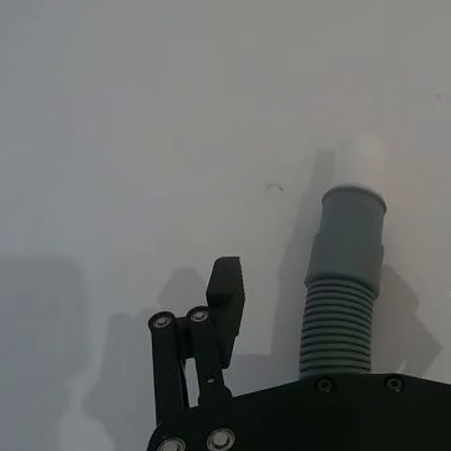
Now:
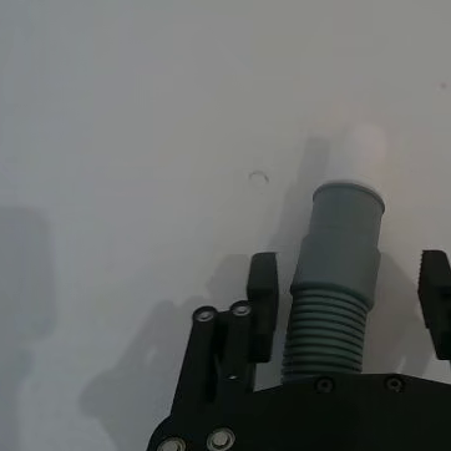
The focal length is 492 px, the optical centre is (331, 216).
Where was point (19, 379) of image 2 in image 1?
[73, 375]
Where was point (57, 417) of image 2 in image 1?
[107, 407]
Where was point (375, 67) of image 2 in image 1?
[375, 83]
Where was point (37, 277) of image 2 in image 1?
[85, 286]
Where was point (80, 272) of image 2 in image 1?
[121, 280]
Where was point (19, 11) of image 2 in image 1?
[59, 59]
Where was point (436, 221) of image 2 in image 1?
[437, 218]
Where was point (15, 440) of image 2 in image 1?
[72, 427]
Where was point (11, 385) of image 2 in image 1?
[67, 381]
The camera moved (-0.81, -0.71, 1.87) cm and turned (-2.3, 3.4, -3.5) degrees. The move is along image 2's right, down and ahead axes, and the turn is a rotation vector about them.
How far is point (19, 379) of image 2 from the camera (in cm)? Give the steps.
Same point in image 1: (73, 375)
Lens distortion: too large to triangulate
Depth ≈ 15.5 cm
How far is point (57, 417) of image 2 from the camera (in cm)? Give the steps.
Same point in image 1: (107, 407)
Lens distortion: small
With the camera's turn undone = (107, 407) rotated by (2.3, -3.4, 3.5) degrees = (63, 375)
Disparity in y = 375 − 417 = -42 px
Pixels from centre = 375 − 216 = 159 px
Depth = (focal length × move down − pixels from centre × move ahead) ÷ disparity = (492 × (-0.71) − 159 × 1.87) ÷ (-42) = (-349.32 − 297.33) ÷ (-42) = -646.65 ÷ (-42) = 15.4 cm
